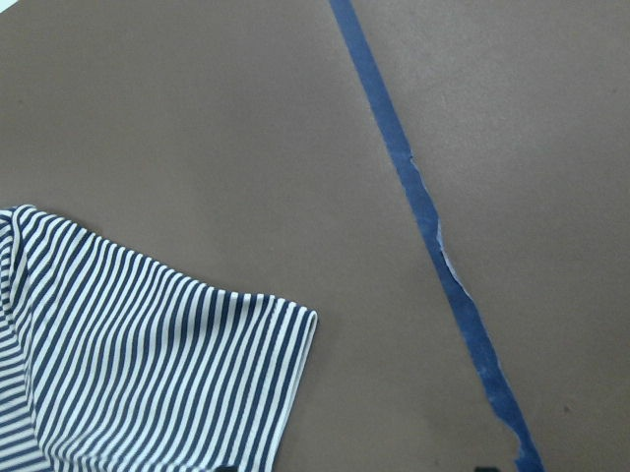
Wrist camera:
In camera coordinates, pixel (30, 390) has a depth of 0.248 metres.
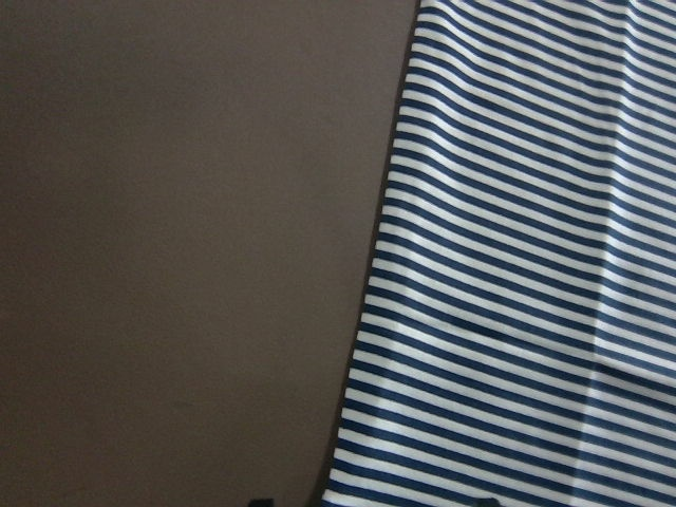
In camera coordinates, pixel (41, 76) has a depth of 0.164 metres.
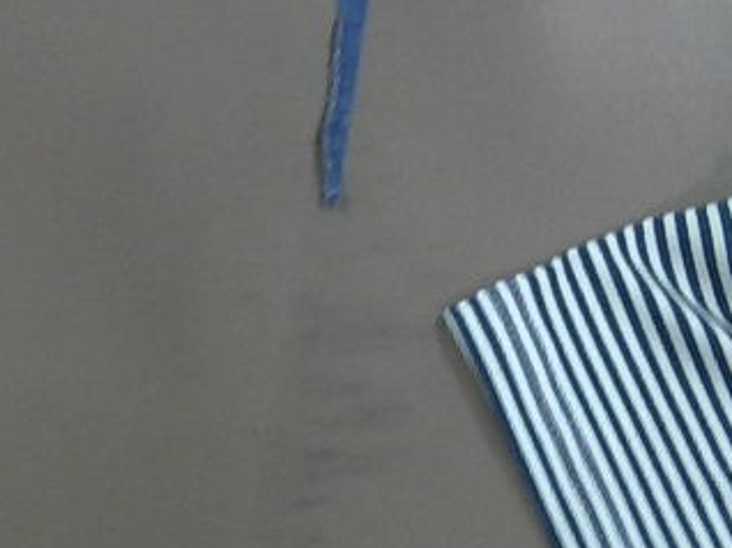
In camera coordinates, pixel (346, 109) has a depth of 0.306 metres.
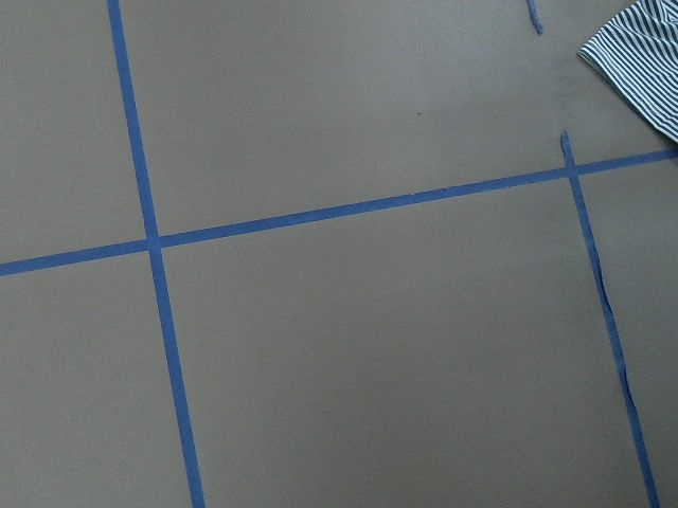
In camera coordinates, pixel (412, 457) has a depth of 0.431 metres.
